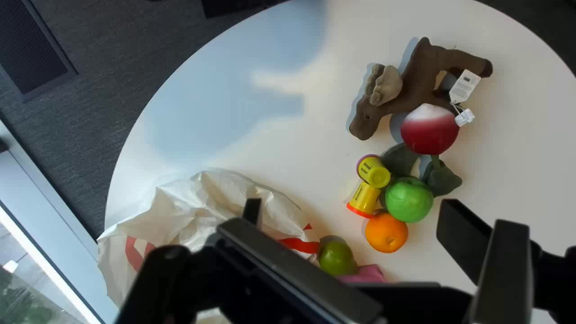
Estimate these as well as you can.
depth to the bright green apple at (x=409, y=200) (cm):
54.1
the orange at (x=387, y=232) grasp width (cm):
7.2
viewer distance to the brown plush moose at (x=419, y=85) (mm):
503
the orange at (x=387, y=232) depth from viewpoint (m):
0.580
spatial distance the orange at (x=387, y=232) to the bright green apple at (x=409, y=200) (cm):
7.7
